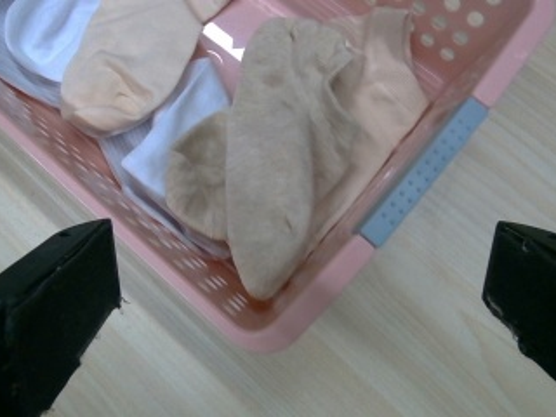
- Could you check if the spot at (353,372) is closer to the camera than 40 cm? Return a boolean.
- True
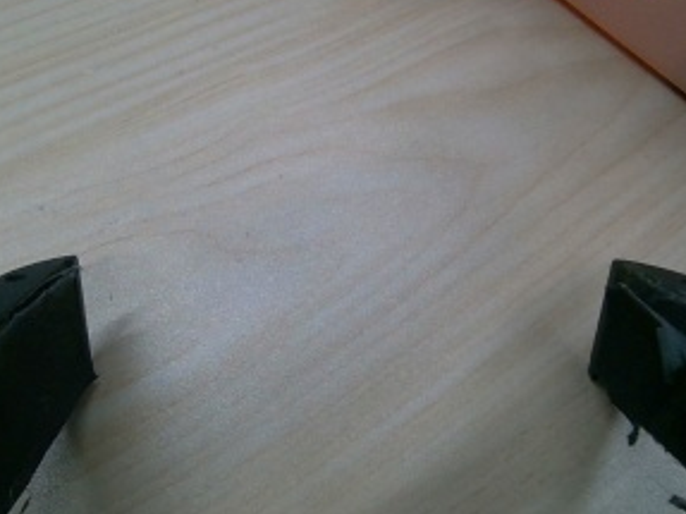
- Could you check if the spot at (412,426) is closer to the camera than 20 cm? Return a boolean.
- True
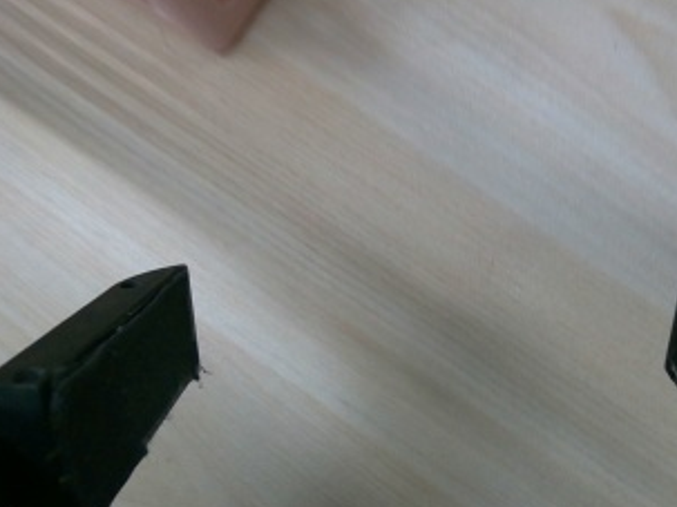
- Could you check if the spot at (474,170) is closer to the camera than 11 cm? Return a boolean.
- False
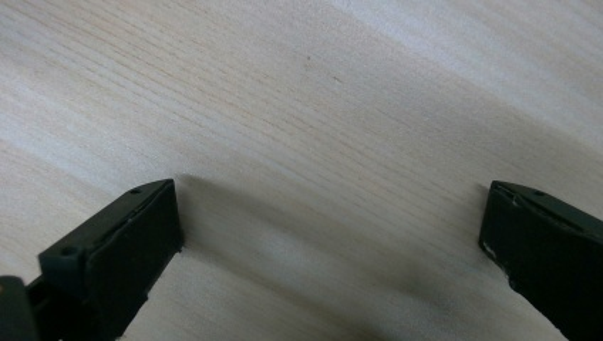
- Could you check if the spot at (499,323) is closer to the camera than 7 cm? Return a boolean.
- False
